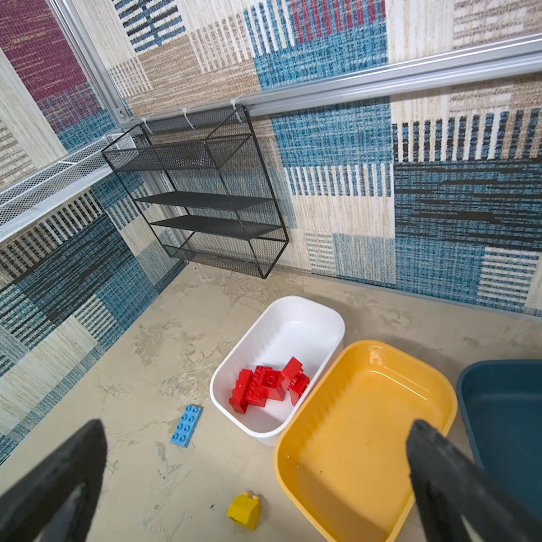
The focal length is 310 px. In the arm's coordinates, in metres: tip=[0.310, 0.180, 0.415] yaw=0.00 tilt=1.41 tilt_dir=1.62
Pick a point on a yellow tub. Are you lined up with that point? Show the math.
Yellow tub: pixel (358, 422)
Where the gripper would land if lowered straight down: below the picture
Offset right in the picture ≈ 0.048 m
Offset up in the picture ≈ 0.195 m
Picture right, in the arm's axes = (cos(yaw), sin(yaw)) = (cos(0.00), sin(0.00)) = (1.000, 0.000)
Picture up, in the arm's axes = (-sin(yaw), cos(yaw)) = (0.000, 1.000)
Move = offset right · picture right + offset up · picture up = 0.048 · (1.000, 0.000) + 0.195 · (0.000, 1.000) = (0.048, 0.195) m
New position = tip + move = (0.310, 0.180) + (0.048, 0.195) = (0.358, 0.375) m
Distance to move = √(0.048² + 0.195²) = 0.201 m
Lined up (within 0.02 m)? 0.201 ≥ 0.02, so no
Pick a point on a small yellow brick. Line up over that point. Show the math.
Small yellow brick: pixel (245, 511)
Where the gripper would land if lowered straight down: below the picture
Offset right in the picture ≈ -0.126 m
Offset up in the picture ≈ 0.101 m
Picture right, in the arm's axes = (cos(yaw), sin(yaw)) = (cos(0.00), sin(0.00)) = (1.000, 0.000)
Picture up, in the arm's axes = (-sin(yaw), cos(yaw)) = (0.000, 1.000)
Move = offset right · picture right + offset up · picture up = -0.126 · (1.000, 0.000) + 0.101 · (0.000, 1.000) = (-0.126, 0.101) m
New position = tip + move = (0.310, 0.180) + (-0.126, 0.101) = (0.184, 0.281) m
Distance to move = √((-0.126)² + 0.101²) = 0.161 m
Lined up to begin with (within 0.02 m)? 0.161 ≥ 0.02, so no
